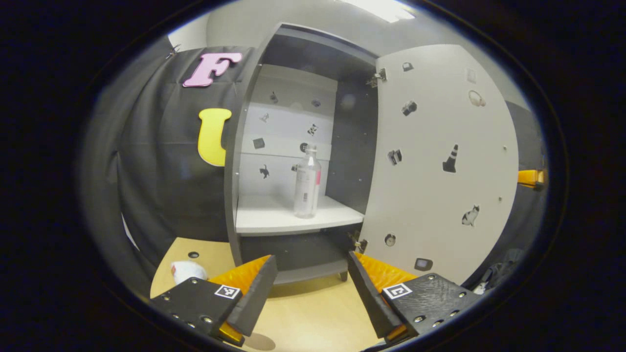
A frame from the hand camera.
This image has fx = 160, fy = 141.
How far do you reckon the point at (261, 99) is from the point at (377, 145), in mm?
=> 468
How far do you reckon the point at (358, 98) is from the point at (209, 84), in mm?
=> 740
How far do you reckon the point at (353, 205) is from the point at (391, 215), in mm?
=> 173
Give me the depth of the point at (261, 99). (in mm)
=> 517
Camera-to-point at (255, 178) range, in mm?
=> 571
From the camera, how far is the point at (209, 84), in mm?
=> 534
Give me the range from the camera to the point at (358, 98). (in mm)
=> 487
